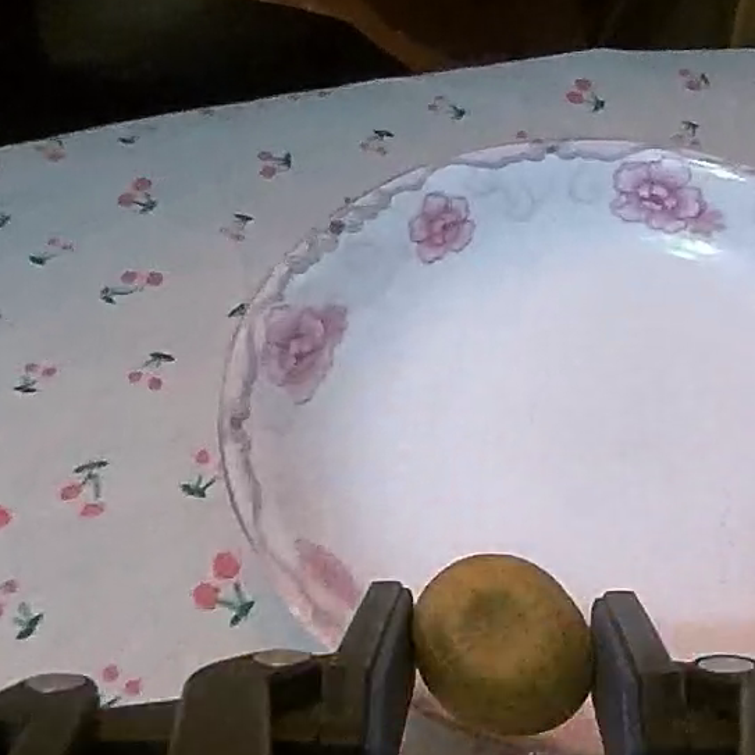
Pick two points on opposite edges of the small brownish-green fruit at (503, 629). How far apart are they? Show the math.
True span ≈ 2.5 cm
Edge pixels: (503, 555), (503, 737)
Span in pixels = 737 - 555 = 182 px
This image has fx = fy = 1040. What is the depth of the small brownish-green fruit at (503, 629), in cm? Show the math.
Depth = focal length · true span / span in pixels = 1040 · 2.5 / 182 = 14.3 cm
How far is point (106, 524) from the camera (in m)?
0.229
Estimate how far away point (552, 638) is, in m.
0.134
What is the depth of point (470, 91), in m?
0.357
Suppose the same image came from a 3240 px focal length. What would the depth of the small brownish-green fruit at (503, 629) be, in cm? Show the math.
Depth = focal length · true span / span in pixels = 3240 · 2.5 / 182 = 44.5 cm
